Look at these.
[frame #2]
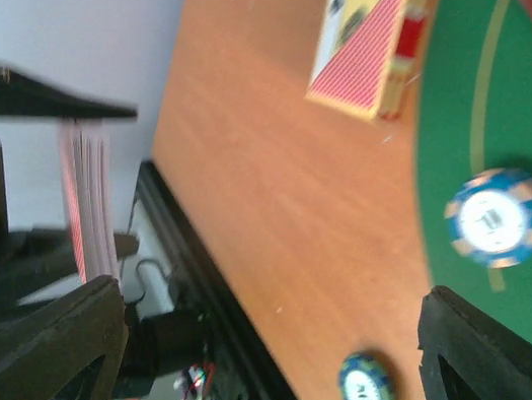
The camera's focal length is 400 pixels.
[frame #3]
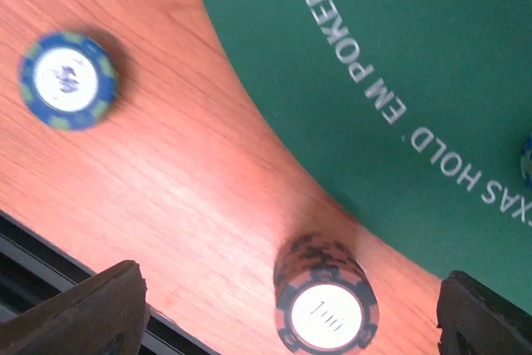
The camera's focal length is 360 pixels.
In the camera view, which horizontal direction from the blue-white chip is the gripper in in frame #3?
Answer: Right
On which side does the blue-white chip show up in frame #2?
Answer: Right
